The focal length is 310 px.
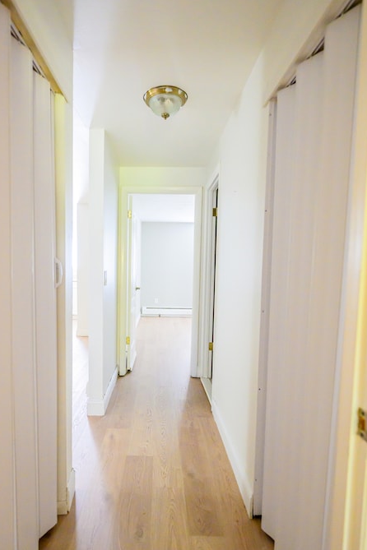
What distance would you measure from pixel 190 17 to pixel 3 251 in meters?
1.29

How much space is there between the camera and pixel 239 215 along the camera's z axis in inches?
80.8

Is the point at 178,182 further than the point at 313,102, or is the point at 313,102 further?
the point at 178,182

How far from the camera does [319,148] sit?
1.11 meters

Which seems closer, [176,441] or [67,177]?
[67,177]

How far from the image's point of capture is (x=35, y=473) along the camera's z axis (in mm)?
1190

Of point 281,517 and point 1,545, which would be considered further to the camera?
point 281,517

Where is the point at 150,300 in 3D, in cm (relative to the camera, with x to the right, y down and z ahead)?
(-87, 68, 767)

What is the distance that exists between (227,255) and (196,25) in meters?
1.39

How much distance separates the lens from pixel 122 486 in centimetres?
172

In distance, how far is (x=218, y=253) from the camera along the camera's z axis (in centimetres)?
284

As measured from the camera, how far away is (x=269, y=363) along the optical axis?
4.71 ft

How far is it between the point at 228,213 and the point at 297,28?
1.25 m

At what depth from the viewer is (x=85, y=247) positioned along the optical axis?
16.6ft

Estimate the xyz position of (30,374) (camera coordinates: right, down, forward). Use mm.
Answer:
(-600, 392, 1129)

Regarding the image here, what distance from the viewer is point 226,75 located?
6.04 ft

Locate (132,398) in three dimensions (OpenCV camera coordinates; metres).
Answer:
(-0.51, 1.23, 2.94)

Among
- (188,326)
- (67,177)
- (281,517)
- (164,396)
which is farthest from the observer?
(188,326)

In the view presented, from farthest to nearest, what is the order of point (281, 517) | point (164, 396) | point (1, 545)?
point (164, 396) > point (281, 517) > point (1, 545)

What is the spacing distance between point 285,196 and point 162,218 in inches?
229

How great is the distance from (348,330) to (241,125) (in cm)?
172

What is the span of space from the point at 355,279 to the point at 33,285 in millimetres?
1076

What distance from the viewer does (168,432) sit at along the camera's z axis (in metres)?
2.37
